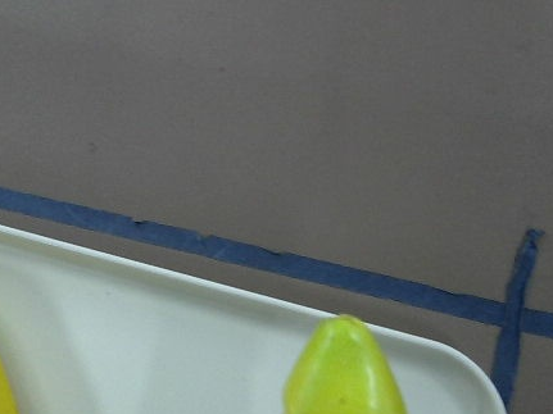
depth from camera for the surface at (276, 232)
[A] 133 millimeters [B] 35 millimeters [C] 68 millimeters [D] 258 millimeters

[D]

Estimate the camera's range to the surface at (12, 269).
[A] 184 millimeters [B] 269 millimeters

[B]

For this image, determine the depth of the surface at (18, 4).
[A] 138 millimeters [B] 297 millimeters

[B]

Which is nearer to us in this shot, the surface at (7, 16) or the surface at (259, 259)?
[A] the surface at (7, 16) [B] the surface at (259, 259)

[B]

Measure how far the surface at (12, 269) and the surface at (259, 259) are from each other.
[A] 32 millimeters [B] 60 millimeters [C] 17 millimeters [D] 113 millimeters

[D]

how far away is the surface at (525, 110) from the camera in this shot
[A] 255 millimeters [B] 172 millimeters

[A]

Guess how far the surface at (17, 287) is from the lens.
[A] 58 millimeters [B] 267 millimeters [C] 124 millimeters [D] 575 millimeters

[B]

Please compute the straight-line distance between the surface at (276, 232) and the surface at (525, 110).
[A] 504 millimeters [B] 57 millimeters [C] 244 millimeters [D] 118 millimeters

[D]

